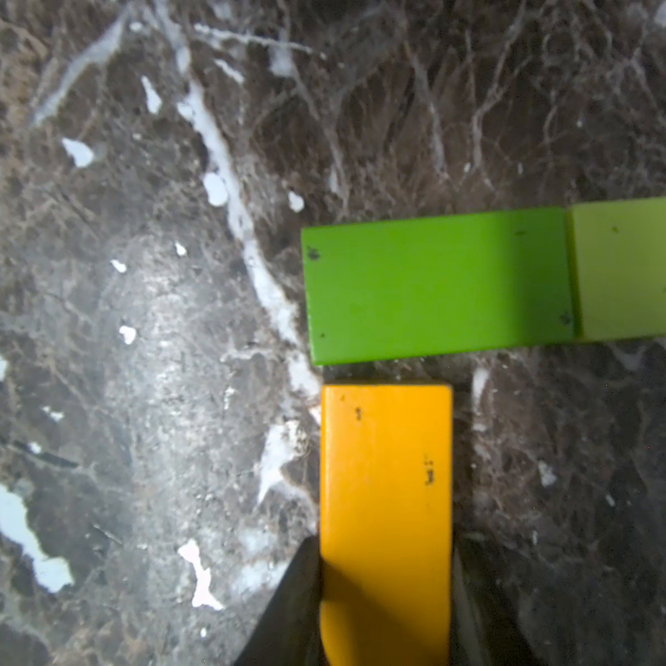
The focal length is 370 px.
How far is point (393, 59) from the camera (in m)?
0.098
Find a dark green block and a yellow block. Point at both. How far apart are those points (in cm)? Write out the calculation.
Dark green block: pixel (457, 283), depth ≈ 8.5 cm
Yellow block: pixel (386, 426), depth ≈ 8.2 cm
Gap in the image plane ≈ 3.4 cm
Depth gap = 8.5 - 8.2 = 0.3 cm
Distance = √(gap in the image plane² + depth gap²) = √(3.4² + 0.3²) = 3.4 cm
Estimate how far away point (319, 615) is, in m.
0.082
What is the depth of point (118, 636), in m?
0.096
